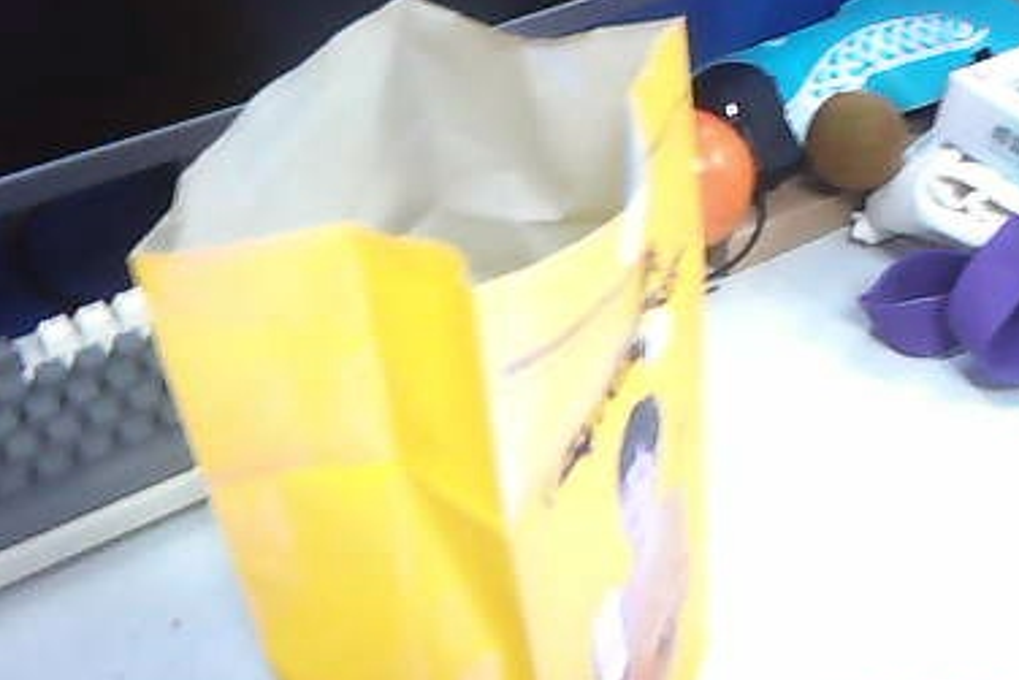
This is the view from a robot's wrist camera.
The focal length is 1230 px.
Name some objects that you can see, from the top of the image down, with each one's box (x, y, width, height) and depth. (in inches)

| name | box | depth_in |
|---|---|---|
| black computer mouse | [694, 62, 108, 125] | 29.4 |
| brown ball | [805, 89, 106, 103] | 27.6 |
| orange ball | [694, 108, 62, 139] | 26.6 |

